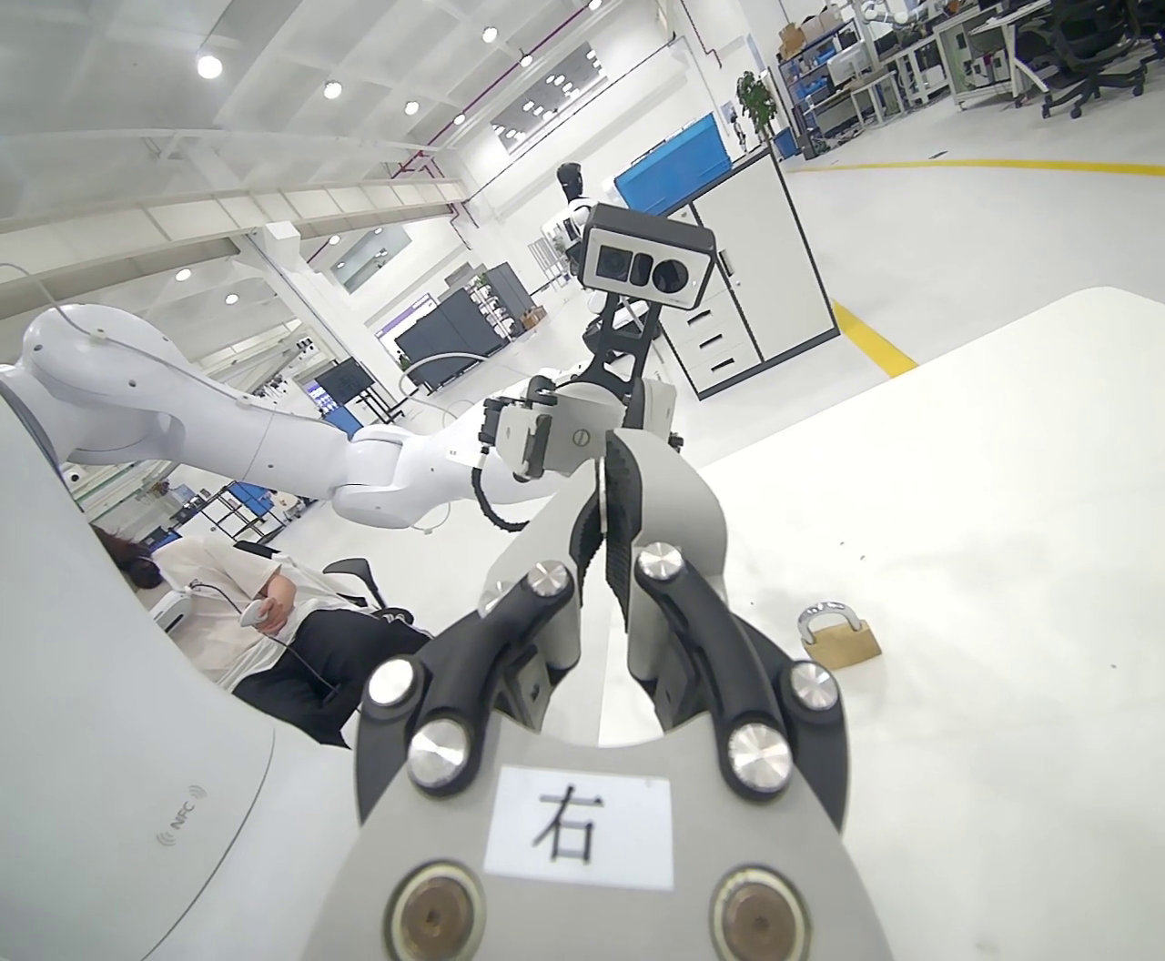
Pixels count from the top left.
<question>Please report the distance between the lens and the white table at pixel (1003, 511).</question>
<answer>It's about 30.5 centimeters away.</answer>
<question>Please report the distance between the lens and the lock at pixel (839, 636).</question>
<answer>It's about 28.7 centimeters away.</answer>
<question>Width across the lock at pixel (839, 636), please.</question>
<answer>I'd put it at 4.5 centimeters.</answer>
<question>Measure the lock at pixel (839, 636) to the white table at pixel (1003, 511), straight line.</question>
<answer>About 15.8 centimeters.</answer>
